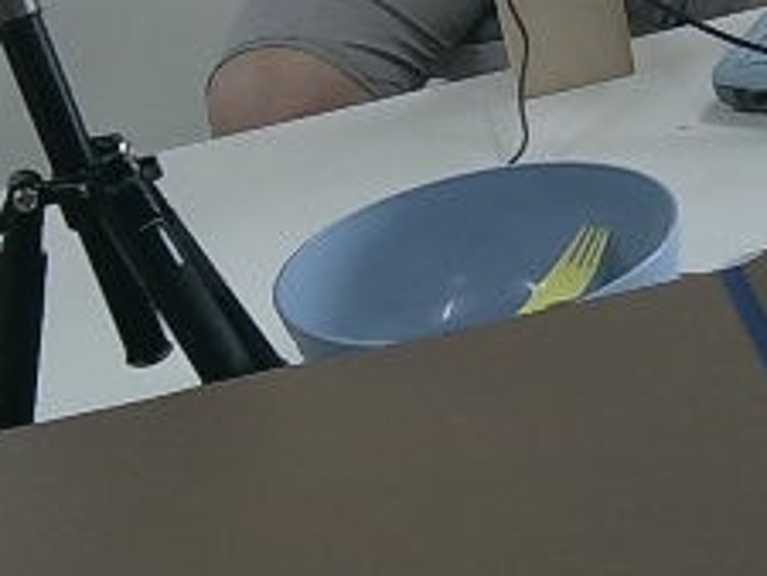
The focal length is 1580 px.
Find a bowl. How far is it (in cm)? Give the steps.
Pixel: (441, 257)
Endpoints: (273, 296), (674, 202)
Apparent size = sqrt((674 - 273)**2 + (296 - 202)**2) = 412 px
Physical size ~ 19.6 cm
Depth = focal length * physical size / apparent size = 1580 * 19.6 / 412 = 75.2 cm
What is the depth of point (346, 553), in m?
0.529
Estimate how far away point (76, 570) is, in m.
0.559
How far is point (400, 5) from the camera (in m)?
1.456
